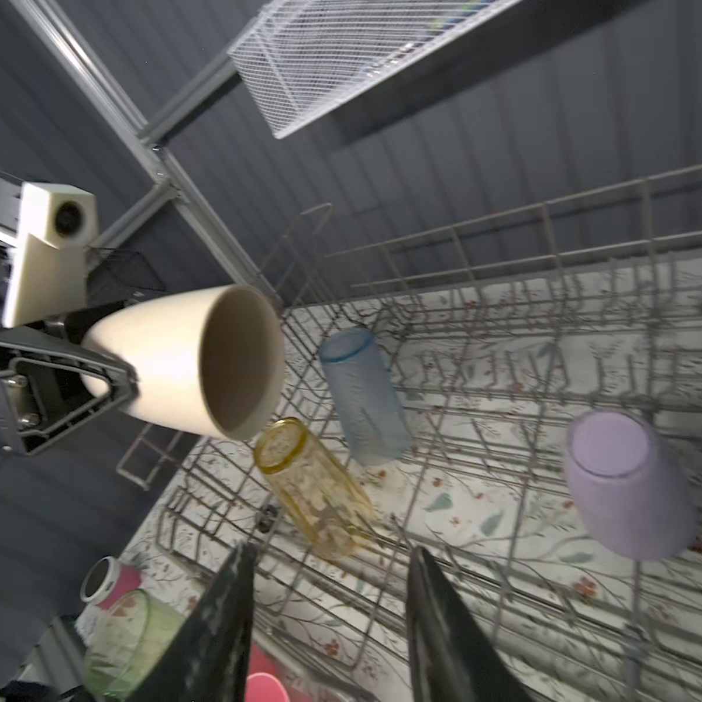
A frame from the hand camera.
With a dark bar growing down from the image's top, would the lavender cup seen at (x=625, y=476) stay uncovered longer than the beige cup seen at (x=199, y=342)? Return JSON.
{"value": "yes"}
If this photo were mirrored left to right, would the beige cup seen at (x=199, y=342) end up on the right half? Return JSON.
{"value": "yes"}
Say the beige cup seen at (x=199, y=342) is blown rightward. Does it drift toward the middle or the edge of the image? Return JSON.
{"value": "the middle"}
To bring the blue cup seen at (x=367, y=403) horizontally closer to the lavender cup seen at (x=625, y=476), is moving it leftward in the image the wrong way? Return JSON.
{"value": "yes"}
Which direction, left or right, in the image should the lavender cup seen at (x=625, y=476) be carried to place it onto the blue cup seen at (x=367, y=403)? Return JSON.
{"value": "left"}
Suppose the gripper picks items starting from the bottom of the frame and working up. Which of the beige cup seen at (x=199, y=342) or the lavender cup seen at (x=625, y=476) does it pick first? Return JSON.
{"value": "the lavender cup"}
